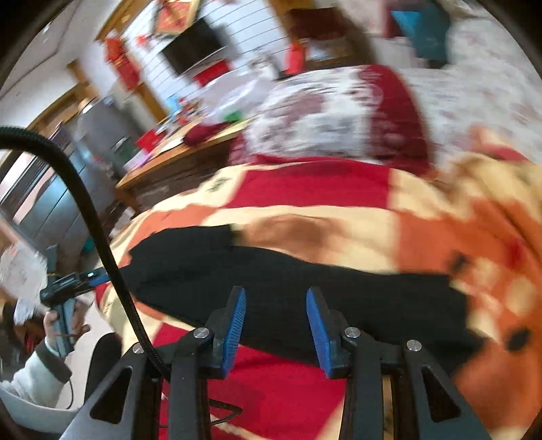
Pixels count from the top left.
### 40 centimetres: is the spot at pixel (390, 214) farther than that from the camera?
No.

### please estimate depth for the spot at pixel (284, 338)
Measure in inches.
8.0 inches.

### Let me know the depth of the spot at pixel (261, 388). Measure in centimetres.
18.9 centimetres.

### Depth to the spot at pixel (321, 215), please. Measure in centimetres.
29.0 centimetres.

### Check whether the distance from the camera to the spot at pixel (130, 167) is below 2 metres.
Yes.

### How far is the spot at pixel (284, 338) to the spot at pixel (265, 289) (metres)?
0.067 metres.

